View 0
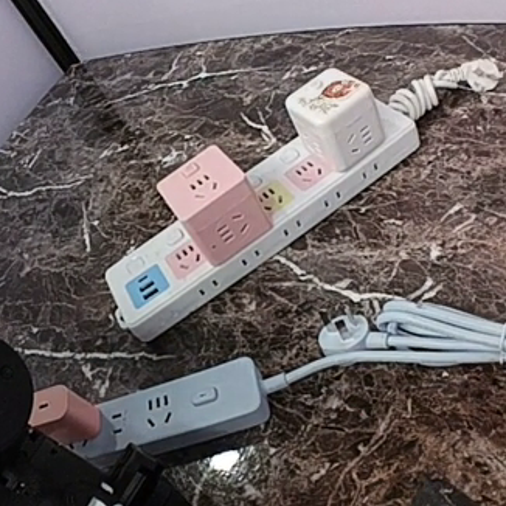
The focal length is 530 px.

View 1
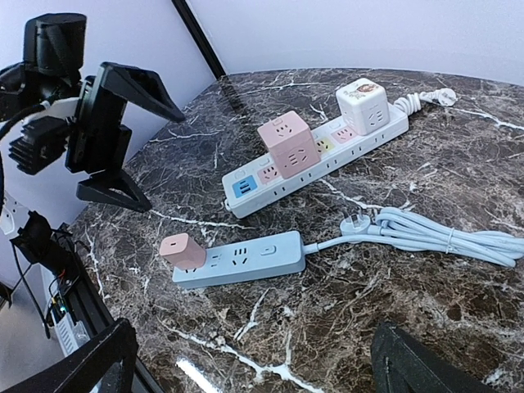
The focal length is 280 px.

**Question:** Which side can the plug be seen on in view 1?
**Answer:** right

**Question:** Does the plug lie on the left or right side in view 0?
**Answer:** right

